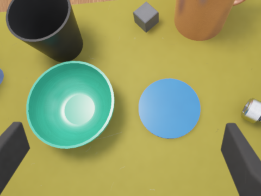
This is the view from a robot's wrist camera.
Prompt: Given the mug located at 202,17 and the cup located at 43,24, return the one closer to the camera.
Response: I'd say the mug.

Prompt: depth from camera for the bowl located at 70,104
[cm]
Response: Maybe 35.7 cm.

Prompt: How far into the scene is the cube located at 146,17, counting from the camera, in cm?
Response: 35.5 cm or so.

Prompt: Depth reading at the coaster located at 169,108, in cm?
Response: Estimated at 33.7 cm.

